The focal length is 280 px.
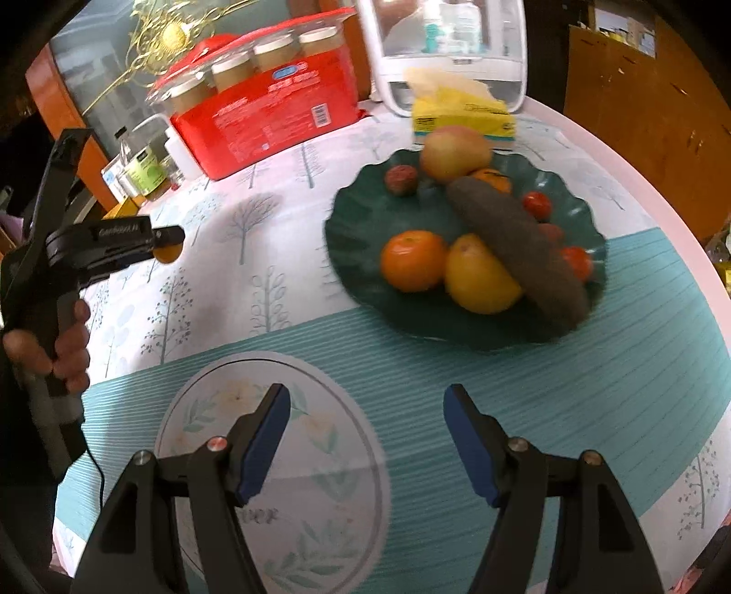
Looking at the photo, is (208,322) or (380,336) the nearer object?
(380,336)

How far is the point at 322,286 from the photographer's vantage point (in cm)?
22.7

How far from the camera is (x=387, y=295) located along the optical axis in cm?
18.9

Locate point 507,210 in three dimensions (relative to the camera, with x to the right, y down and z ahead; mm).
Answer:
(75, -55, 127)

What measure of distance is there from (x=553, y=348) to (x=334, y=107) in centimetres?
44.4

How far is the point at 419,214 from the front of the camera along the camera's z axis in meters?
0.242

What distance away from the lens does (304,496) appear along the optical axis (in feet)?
0.483

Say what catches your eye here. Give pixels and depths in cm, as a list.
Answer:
- red pack (269, 118): 32.8 cm

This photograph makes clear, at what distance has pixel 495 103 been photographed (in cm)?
26.4

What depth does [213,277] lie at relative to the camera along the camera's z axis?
26.2cm

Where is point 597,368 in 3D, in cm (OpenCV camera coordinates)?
(16.6, 3.9, 14.7)

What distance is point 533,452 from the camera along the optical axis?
67 mm

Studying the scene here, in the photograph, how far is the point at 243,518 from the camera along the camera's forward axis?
14.2 cm

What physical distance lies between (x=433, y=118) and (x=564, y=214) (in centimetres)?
19.9

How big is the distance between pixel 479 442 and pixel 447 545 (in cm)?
10.4

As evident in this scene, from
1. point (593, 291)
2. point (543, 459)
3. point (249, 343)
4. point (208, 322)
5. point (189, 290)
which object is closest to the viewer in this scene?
point (543, 459)

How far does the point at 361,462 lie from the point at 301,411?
0.175ft

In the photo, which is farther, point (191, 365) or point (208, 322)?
point (208, 322)
